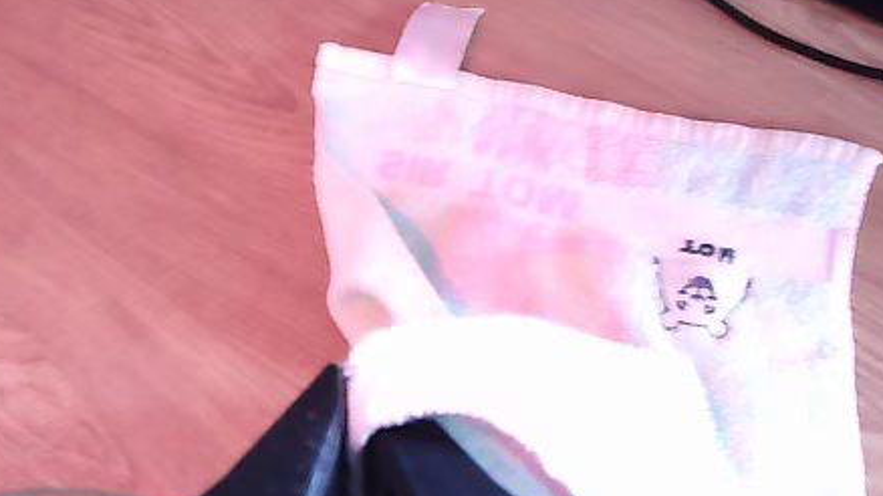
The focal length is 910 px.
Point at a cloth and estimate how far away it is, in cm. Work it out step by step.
Position in the image: (656, 259)
Edge pixels: (330, 287), (848, 299)
Apparent span = √((848 − 330)² + (299 − 287)²) = 518 px
True span ≈ 18.7 cm
Depth = focal length × true span / apparent span = 910 × 18.7 / 518 = 32.9 cm
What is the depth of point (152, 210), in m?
0.397
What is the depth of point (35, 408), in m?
0.361
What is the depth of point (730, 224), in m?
0.349
